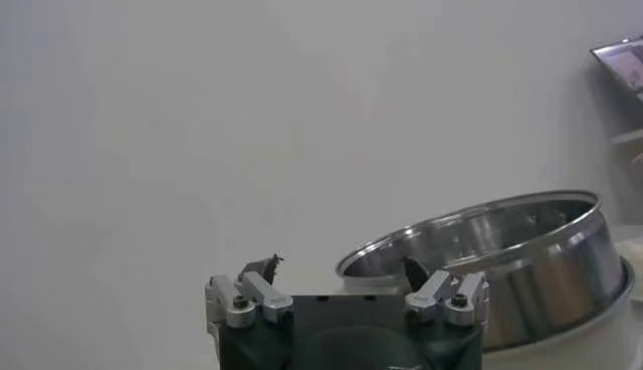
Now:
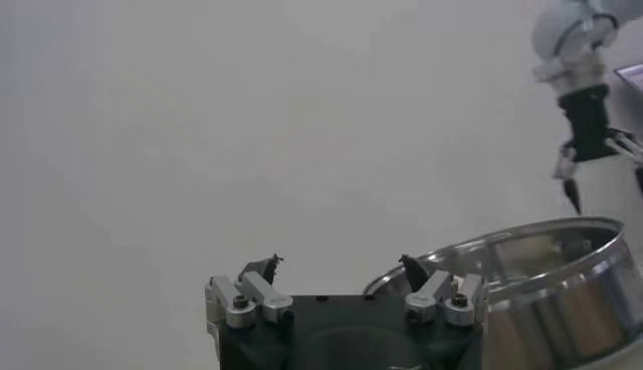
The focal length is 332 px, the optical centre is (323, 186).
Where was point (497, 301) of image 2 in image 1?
[473, 272]
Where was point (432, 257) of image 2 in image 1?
[409, 232]
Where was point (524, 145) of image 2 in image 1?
[503, 121]
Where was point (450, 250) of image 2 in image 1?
[427, 225]
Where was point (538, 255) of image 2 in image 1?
[513, 229]
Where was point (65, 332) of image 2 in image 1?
[23, 311]
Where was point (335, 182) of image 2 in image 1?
[311, 155]
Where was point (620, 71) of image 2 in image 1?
[596, 51]
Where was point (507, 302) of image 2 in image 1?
[483, 273]
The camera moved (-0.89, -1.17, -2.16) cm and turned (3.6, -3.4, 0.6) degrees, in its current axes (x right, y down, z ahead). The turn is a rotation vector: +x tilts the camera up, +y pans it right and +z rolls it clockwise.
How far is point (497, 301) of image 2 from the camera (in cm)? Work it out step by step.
In image 1: (473, 272)
Lens distortion: small
With the camera's turn undone = (473, 272) rotated by (-3.6, 3.4, -0.6) degrees = (502, 296)
Shift in x = 502 - 497 = 5 px, too small to triangulate
Depth ≈ 27.2 cm
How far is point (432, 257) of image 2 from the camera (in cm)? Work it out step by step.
In image 1: (409, 232)
Lens distortion: small
With the camera's turn undone = (409, 232) rotated by (-3.6, 3.4, -0.6) degrees = (432, 253)
Shift in y = 253 - 257 = -4 px, too small to triangulate
Depth ≈ 52.7 cm
